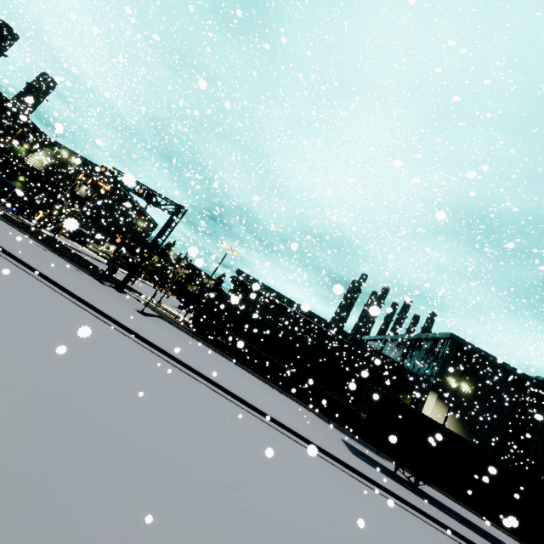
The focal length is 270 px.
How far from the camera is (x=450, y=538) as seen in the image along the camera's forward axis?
1120cm

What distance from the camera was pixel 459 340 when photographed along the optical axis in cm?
3450

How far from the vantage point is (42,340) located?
7.02 metres

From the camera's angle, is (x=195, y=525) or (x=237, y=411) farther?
(x=237, y=411)

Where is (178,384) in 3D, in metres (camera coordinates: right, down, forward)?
(-3.39, 4.06, 9.81)

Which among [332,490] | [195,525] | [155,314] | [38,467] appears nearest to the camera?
[38,467]

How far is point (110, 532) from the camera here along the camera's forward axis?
328 cm

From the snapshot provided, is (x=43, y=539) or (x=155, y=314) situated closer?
(x=43, y=539)

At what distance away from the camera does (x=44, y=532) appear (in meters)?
2.88

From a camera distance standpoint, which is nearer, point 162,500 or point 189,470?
point 162,500

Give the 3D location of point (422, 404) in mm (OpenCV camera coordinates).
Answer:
(18495, 16294, 33531)

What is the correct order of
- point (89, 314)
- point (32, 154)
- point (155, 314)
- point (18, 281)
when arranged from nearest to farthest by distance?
point (18, 281), point (89, 314), point (155, 314), point (32, 154)

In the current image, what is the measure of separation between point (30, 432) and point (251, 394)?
10.9 m

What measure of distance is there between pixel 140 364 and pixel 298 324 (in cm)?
3701

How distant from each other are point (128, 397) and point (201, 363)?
7.45 meters

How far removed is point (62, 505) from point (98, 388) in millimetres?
3419

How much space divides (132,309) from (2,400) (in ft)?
45.5

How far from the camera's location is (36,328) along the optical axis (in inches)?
294

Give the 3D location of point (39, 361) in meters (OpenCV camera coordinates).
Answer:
(-5.10, 1.97, 5.97)

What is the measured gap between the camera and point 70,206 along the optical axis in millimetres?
51906

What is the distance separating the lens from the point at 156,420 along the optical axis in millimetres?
6508

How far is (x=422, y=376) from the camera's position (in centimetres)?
3750

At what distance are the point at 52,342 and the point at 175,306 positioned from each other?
42.8m
